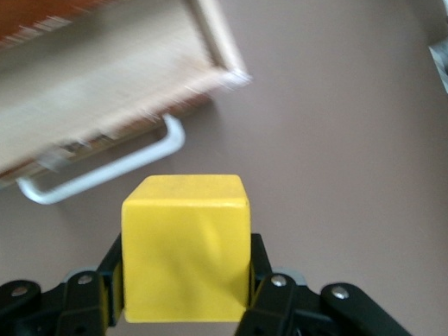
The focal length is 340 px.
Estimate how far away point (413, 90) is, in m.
0.520
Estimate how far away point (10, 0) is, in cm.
27.9
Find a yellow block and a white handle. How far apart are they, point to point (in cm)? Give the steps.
Yellow block: pixel (186, 223), depth ≈ 13.5 cm
White handle: pixel (171, 143), depth ≈ 35.8 cm
Difference in the image plane ≈ 4.2 cm
Depth difference = 35.8 − 13.5 = 22.3 cm
Total distance = √(difference in the image plane² + depth difference²) = √(4.2² + 22.3²) = 22.7 cm
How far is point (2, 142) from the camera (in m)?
0.363
